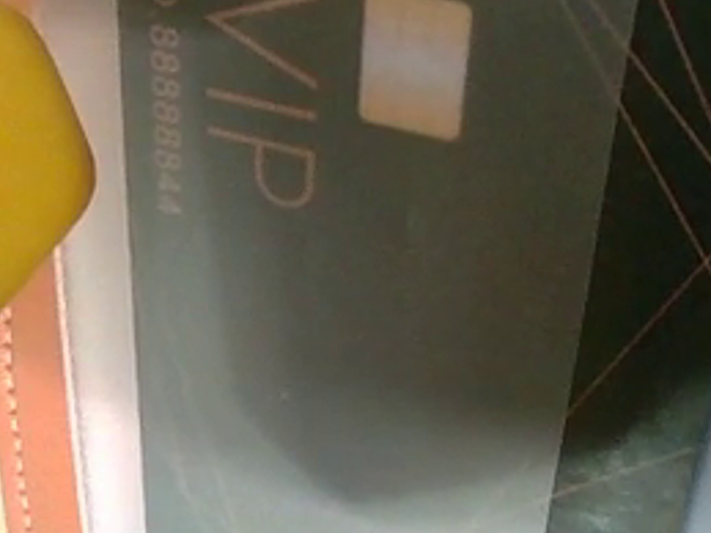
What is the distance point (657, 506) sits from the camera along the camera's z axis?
97 millimetres

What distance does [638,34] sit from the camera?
0.08 m

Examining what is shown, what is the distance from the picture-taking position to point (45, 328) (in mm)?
122

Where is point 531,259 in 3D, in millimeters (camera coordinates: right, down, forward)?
(15, -1, 91)

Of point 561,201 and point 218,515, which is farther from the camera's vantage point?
point 218,515

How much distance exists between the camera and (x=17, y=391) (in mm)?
129

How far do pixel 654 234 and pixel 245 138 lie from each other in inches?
1.48

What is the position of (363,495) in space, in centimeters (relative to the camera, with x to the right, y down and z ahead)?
(0.1, 2.4, 11.2)

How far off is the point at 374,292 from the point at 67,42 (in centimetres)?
3.7

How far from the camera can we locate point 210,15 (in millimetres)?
95

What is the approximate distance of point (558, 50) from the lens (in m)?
0.08

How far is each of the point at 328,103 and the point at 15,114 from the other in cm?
2.9

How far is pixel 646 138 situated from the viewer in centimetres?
8.3

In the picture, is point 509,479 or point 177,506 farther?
point 177,506

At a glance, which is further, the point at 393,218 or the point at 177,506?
the point at 177,506

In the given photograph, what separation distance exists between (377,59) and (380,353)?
0.03 m

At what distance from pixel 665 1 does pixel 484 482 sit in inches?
1.96

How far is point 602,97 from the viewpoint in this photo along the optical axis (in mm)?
83

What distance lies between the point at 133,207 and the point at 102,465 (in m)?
0.04

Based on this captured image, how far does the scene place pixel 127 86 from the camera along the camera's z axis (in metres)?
0.10

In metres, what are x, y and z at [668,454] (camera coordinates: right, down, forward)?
(0.028, 0.017, 0.094)
